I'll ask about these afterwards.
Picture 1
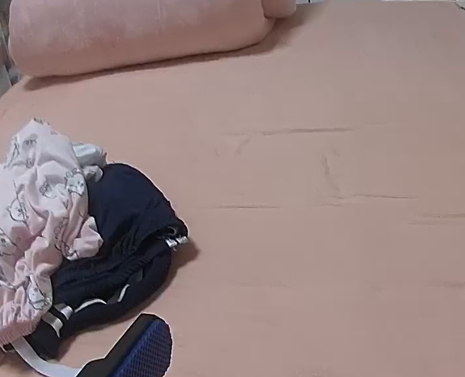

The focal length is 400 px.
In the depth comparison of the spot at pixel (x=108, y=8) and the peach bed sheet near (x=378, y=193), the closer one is the peach bed sheet near (x=378, y=193).
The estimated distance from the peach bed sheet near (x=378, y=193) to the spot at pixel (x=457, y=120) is 8.9 in.
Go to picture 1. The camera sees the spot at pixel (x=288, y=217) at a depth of 18.1 in.
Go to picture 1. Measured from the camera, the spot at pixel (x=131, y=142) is 26.4 in away.
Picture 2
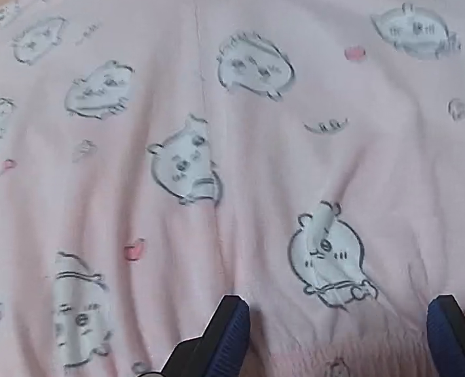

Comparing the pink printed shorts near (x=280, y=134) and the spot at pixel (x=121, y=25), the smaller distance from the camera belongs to the pink printed shorts near (x=280, y=134).
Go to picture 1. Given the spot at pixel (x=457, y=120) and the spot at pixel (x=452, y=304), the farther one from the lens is the spot at pixel (x=457, y=120).
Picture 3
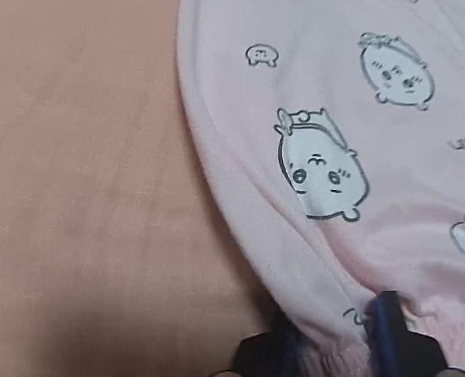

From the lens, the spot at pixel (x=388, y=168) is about 5.4 in away.
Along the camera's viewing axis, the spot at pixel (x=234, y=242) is 5.3 in out.
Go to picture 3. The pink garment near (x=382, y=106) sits 5.8 in from the camera.
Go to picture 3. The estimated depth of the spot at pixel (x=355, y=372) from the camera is 4.0 in.
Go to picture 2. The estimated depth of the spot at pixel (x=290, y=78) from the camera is 7.4 in.
